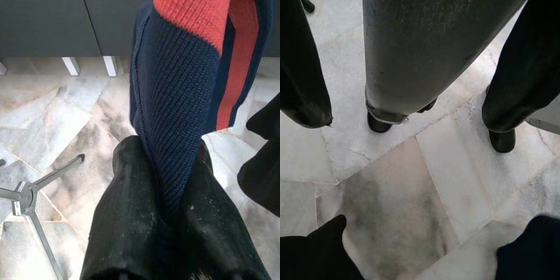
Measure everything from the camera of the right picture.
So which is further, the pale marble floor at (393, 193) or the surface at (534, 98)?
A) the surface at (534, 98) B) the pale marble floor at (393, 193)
B
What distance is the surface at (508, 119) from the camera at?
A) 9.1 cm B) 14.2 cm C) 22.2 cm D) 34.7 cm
A
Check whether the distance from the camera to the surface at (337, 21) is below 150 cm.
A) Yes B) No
A
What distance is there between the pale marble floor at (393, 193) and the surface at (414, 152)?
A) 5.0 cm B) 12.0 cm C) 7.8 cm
B
